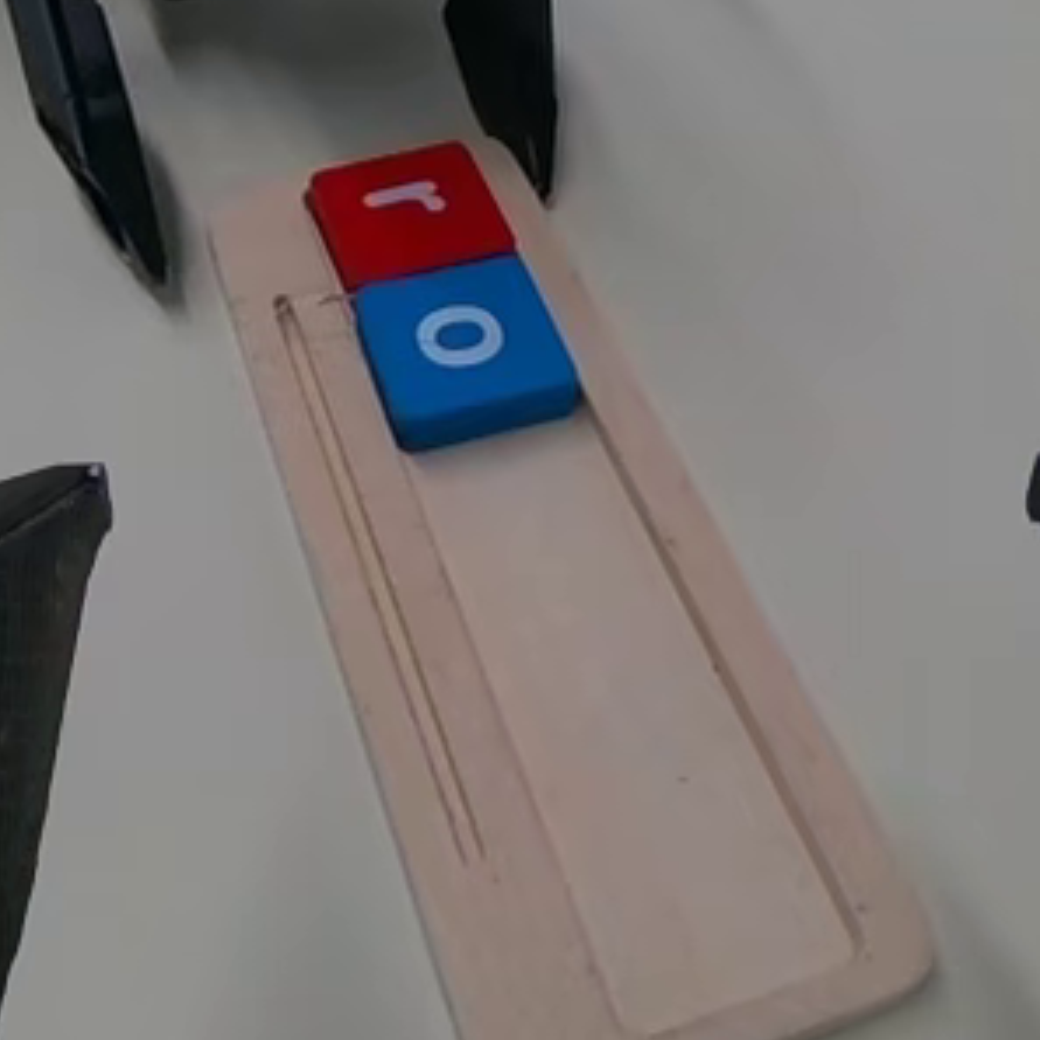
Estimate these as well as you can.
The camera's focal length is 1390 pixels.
In this photo, the way the blue block located at x=467, y=351 must go, left or right, to reach the pale wooden tray located at x=653, y=877 is right.
the on-screen vertical direction for getting the blue block located at x=467, y=351 to the pale wooden tray located at x=653, y=877 is down
